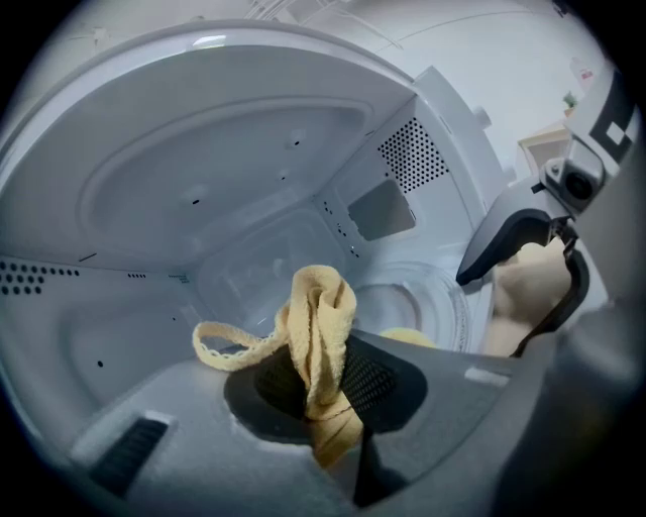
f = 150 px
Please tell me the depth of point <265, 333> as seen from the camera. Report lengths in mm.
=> It's roughly 249 millimetres from the lens.
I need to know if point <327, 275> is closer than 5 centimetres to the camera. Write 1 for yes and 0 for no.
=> 0
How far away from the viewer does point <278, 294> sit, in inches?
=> 11.2 inches.
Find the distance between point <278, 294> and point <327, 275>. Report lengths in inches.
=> ~8.1 inches
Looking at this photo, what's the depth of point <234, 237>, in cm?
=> About 23.8 centimetres.
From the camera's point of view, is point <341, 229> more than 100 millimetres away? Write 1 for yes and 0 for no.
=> 1
